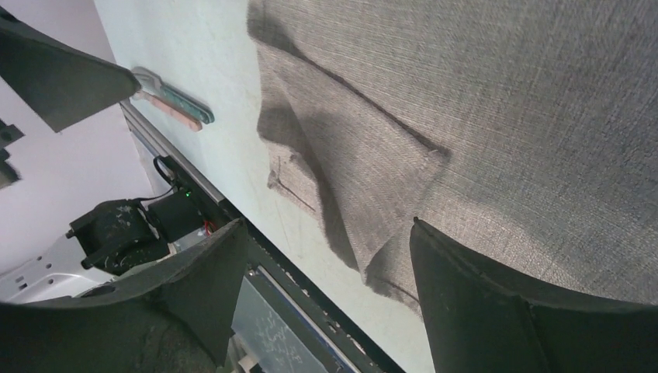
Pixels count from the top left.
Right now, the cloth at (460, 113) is 2.9 in from the gripper tips.
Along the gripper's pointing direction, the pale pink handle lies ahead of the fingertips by 8.1 in.
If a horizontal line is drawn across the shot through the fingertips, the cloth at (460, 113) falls above it.
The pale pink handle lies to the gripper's left.
